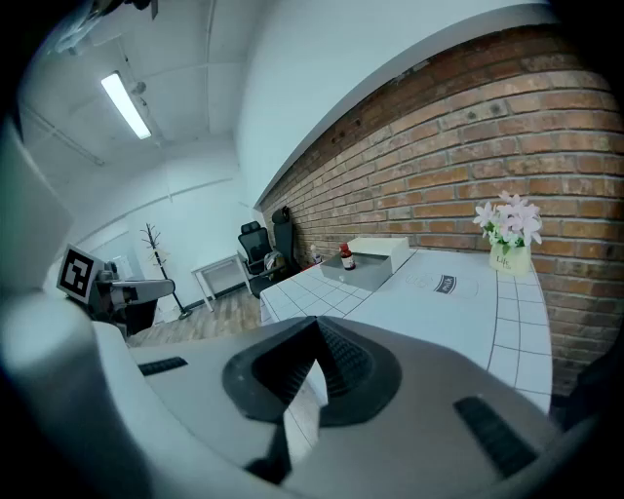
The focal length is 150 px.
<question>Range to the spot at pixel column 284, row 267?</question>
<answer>143 cm.</answer>
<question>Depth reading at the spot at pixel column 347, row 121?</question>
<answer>60 cm.</answer>
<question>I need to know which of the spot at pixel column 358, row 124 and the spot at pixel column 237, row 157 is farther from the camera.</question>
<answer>The spot at pixel column 237, row 157.</answer>
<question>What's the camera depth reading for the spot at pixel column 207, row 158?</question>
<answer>229 cm.</answer>
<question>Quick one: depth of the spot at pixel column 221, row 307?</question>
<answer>224 cm.</answer>
